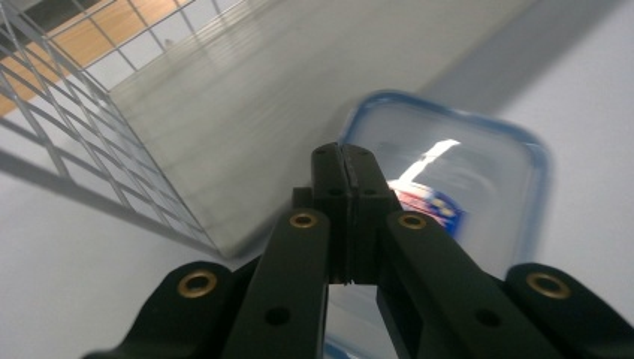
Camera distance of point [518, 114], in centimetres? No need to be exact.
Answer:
20 centimetres
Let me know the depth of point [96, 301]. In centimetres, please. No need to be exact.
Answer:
18 centimetres
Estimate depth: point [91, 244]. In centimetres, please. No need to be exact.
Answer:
19 centimetres
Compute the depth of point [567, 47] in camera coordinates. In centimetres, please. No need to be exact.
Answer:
22 centimetres
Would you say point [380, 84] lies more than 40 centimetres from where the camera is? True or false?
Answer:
False
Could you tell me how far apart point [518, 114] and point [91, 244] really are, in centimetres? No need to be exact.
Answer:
27 centimetres
